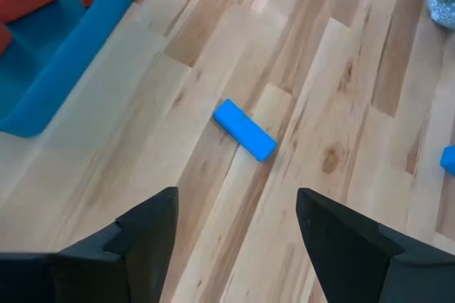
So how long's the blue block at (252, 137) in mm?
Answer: 76mm.
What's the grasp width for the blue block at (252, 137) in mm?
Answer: 27mm.
